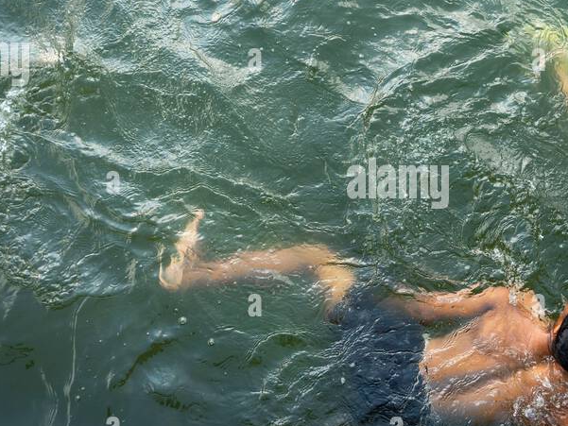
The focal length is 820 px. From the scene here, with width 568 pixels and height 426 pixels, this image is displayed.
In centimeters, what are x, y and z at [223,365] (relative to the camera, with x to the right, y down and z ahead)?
(-42, 110, 600)

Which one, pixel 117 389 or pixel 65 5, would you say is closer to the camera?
pixel 117 389

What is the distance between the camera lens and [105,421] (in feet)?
19.2

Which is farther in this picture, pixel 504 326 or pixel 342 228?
pixel 342 228

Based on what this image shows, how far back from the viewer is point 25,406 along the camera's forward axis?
5998 millimetres

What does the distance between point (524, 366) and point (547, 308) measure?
0.94m

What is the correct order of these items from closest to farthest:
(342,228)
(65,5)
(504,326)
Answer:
(504,326) < (342,228) < (65,5)

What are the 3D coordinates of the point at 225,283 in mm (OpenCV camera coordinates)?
(-431, 538, 6316)

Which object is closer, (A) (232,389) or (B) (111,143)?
(A) (232,389)

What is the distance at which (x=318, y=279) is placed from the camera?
6175 mm

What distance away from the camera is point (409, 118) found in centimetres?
689

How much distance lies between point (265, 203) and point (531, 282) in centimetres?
218

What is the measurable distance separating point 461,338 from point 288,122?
2.53 metres

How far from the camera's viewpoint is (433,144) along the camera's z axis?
674cm

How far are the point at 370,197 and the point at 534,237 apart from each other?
52.7 inches

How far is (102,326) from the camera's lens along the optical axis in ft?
20.5

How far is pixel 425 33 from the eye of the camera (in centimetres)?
737

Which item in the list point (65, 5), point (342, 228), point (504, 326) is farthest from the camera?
point (65, 5)

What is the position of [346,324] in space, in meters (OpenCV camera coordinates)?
(0.45, 0.80, 5.82)

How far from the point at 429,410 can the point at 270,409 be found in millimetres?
1116

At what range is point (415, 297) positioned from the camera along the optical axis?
587 cm

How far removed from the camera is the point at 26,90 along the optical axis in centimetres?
723

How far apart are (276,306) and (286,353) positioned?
15.2 inches
